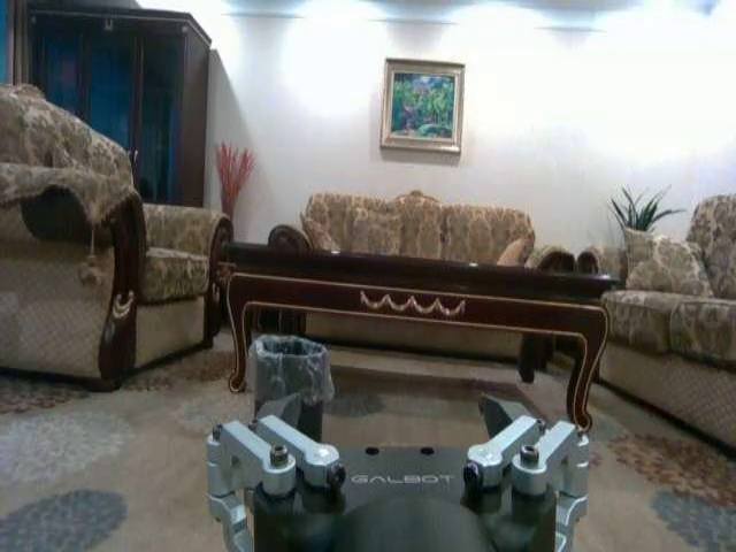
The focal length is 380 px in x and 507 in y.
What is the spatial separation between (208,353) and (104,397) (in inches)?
29.74

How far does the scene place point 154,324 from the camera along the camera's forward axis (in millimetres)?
1799

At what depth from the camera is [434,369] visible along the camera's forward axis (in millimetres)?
2355

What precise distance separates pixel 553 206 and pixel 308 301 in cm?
275.5

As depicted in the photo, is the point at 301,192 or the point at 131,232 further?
the point at 301,192

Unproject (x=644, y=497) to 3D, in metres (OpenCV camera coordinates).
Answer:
(0.802, 0.470, 1.090)

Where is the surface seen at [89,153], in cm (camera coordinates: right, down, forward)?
(-158.7, -55.1, 208.4)

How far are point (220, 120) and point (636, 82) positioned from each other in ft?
12.956

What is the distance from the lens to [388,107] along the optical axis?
361.7 centimetres

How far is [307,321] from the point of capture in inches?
108.67

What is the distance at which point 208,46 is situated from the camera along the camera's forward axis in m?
3.710

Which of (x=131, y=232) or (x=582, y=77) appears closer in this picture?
(x=131, y=232)

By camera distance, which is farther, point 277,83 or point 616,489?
point 277,83

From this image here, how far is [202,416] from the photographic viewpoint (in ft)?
4.555

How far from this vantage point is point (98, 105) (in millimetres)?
3438

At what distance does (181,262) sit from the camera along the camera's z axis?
1890 mm

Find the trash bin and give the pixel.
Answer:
[290, 381]

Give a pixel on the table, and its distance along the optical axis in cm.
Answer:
(418,298), 159.2 cm

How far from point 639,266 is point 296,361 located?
6.843ft
